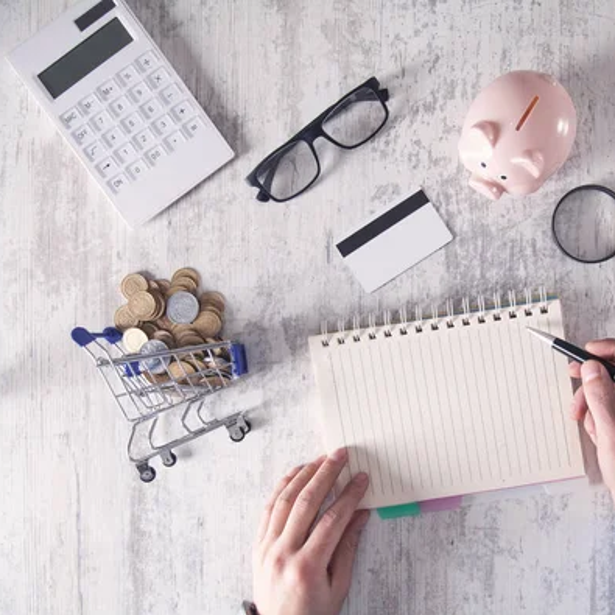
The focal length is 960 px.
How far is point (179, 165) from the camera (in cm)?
82.2
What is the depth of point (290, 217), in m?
0.828
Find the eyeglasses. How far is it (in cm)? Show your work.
Pixel: (327, 126)
Edge pixels: (257, 193), (386, 91)
Apparent span = sqrt((386 - 257)**2 + (193 - 91)**2) = 164 px
Physical span ~ 14.2 cm
Distance = focal length * physical span / apparent span = 960 * 14.2 / 164 = 83.1 cm
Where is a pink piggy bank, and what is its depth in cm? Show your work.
Pixel: (517, 134)
Edge pixels: (480, 192), (551, 77)
Apparent span = sqrt((551 - 480)**2 + (192 - 77)**2) = 135 px
Physical span ~ 10.3 cm
Distance = focal length * physical span / apparent span = 960 * 10.3 / 135 = 73.2 cm
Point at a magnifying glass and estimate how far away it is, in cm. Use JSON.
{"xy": [601, 223], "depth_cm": 81.9}
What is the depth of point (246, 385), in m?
0.828
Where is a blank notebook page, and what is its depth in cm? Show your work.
Pixel: (450, 407)
Edge pixels: (323, 407), (569, 404)
Apparent span = sqrt((569 - 323)**2 + (407 - 404)**2) = 246 px
Physical span ~ 20.6 cm
Distance = focal length * physical span / apparent span = 960 * 20.6 / 246 = 80.4 cm
